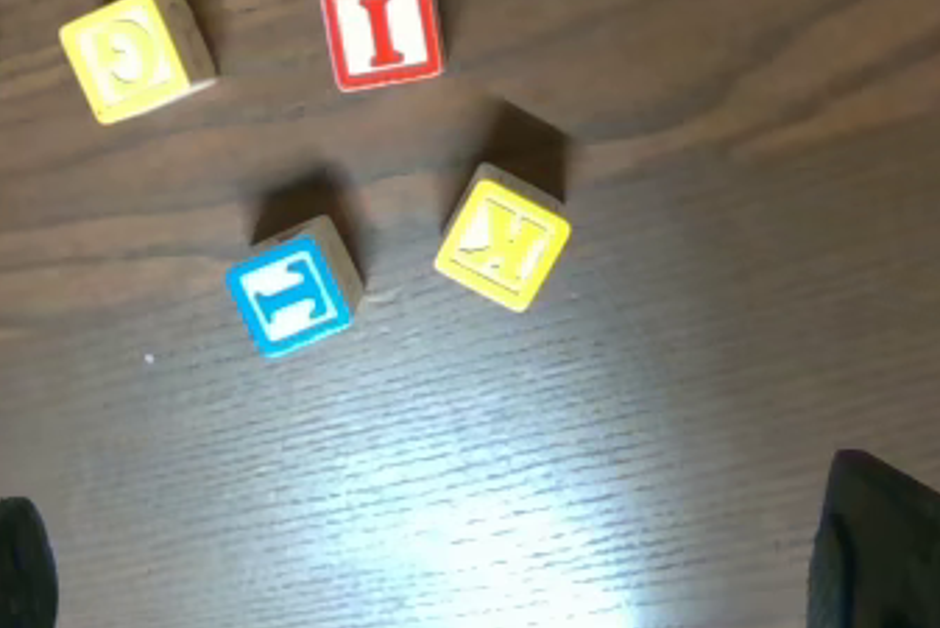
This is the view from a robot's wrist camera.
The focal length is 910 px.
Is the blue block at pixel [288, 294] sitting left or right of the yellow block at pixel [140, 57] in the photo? right
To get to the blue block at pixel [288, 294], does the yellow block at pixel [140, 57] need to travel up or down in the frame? down
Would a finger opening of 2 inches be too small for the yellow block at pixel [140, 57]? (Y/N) N
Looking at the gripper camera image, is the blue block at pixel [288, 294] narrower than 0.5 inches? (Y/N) N
